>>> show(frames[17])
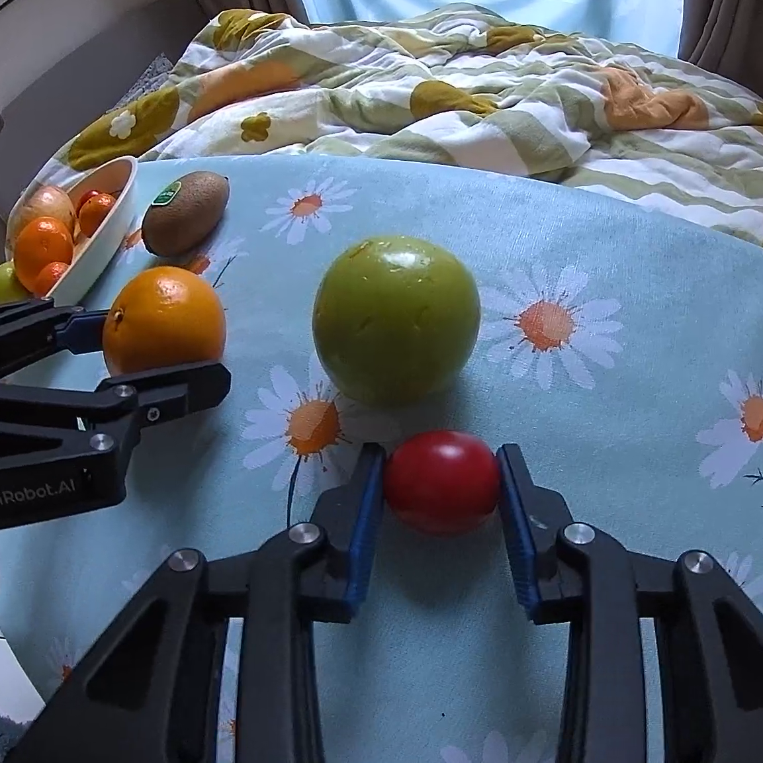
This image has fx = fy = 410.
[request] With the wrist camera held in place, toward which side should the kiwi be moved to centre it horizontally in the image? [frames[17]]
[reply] right
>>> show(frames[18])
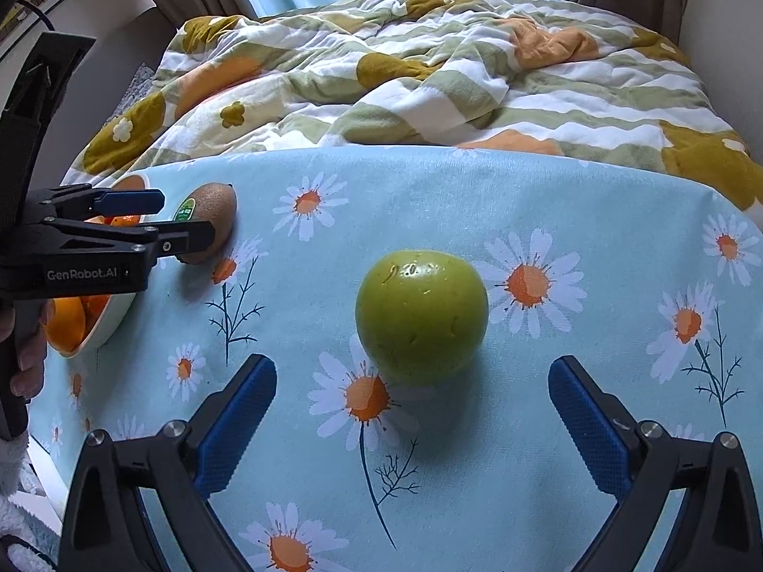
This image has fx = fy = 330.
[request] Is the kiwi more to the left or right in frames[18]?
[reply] left
